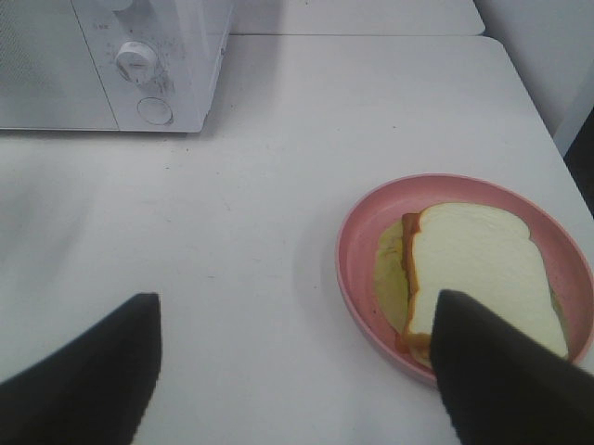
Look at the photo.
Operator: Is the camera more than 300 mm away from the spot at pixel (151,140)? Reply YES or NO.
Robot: YES
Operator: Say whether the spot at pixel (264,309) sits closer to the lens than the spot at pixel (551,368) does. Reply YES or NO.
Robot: NO
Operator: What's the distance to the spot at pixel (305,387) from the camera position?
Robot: approx. 348 mm
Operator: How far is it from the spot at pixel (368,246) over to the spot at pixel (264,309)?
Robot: approx. 109 mm
